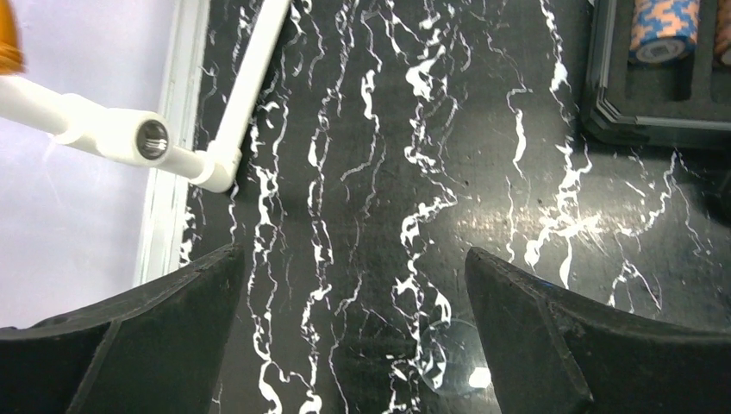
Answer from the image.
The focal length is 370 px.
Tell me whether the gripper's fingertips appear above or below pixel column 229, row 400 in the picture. above
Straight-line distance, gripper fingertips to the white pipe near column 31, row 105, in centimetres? around 20.4 centimetres
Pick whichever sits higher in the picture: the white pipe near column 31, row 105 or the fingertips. the white pipe near column 31, row 105
